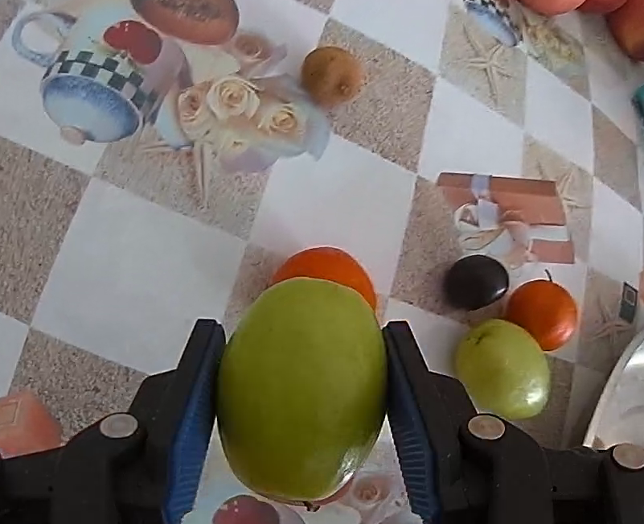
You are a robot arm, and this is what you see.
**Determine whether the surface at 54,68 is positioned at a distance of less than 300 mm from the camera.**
Yes.

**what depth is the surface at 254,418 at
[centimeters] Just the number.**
9.6

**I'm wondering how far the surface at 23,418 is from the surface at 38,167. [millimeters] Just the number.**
94

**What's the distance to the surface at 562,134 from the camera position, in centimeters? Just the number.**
28.4

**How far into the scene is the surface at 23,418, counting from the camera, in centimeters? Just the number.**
14.6

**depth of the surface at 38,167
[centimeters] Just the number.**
16.3

